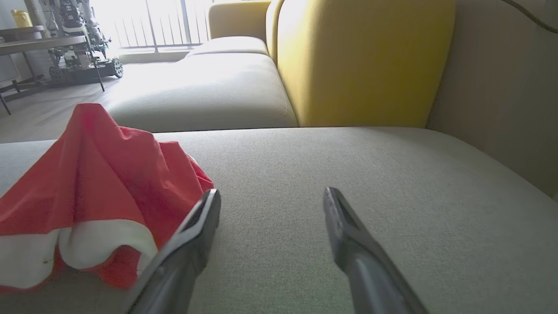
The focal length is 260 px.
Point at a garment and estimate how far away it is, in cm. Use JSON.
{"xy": [86, 195], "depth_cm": 18.5}
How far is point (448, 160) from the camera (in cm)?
38.0
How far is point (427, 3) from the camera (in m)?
0.498
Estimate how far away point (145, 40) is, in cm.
360.6
